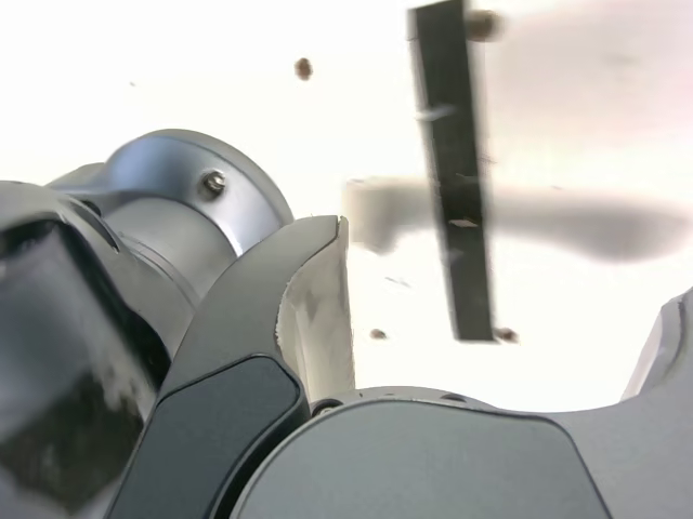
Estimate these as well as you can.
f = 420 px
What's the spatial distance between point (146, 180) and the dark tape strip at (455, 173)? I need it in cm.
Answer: 13.0 cm.
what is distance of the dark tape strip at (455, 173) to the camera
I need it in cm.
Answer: 16.7 cm.
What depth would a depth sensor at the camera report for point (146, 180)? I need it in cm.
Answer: 18.2 cm.
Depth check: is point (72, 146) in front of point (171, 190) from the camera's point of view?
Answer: No.
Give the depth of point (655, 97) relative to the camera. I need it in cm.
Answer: 13.5 cm.
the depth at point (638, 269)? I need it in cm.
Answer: 16.9 cm.
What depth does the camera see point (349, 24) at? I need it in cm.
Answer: 14.6 cm.
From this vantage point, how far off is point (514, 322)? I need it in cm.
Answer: 20.1 cm.
